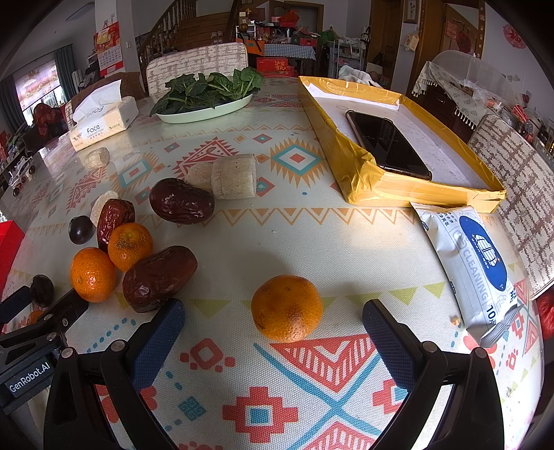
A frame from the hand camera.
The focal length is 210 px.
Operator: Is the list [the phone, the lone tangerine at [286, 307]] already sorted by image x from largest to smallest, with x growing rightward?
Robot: Yes
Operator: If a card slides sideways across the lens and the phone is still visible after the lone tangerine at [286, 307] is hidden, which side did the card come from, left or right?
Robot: Left
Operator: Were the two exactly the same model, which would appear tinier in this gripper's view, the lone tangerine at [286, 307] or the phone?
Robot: The phone
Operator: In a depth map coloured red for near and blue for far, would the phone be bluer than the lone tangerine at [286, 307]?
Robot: Yes
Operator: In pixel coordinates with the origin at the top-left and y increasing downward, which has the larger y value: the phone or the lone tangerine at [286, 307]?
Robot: The lone tangerine
